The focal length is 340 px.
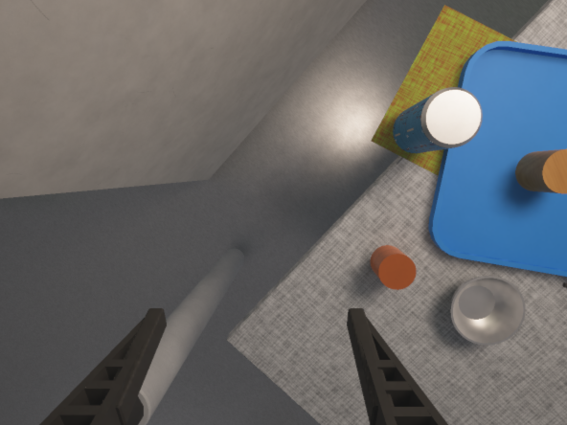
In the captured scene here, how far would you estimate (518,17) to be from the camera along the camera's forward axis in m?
1.33

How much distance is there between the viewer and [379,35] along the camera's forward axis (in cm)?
135.7

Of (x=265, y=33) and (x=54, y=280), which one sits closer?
(x=265, y=33)

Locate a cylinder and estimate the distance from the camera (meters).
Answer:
[393,267], 0.467 meters

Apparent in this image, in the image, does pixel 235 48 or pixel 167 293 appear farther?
pixel 167 293

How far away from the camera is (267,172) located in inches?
56.79

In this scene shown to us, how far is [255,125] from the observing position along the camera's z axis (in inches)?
55.44

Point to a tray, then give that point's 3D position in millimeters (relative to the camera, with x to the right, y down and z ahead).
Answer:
(483,169), at (287, -62, 495)

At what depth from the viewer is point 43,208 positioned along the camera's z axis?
4.937ft

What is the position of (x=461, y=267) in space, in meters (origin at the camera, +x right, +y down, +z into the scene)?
(0.266, 0.082, 0.517)

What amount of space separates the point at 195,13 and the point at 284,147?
37.65 inches

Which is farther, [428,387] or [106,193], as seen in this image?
[106,193]

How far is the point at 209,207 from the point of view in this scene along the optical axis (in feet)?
4.83

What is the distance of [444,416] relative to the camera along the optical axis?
1.794 feet

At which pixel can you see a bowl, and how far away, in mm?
(487,310), 519 mm

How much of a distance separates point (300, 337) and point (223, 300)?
1.04m

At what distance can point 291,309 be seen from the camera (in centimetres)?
53.7

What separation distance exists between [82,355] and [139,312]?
353 mm

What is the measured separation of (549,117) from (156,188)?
4.445 feet

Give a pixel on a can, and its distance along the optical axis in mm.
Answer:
(439,122), 375 mm

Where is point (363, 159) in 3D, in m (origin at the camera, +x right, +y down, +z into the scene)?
(0.332, -0.222, 1.419)
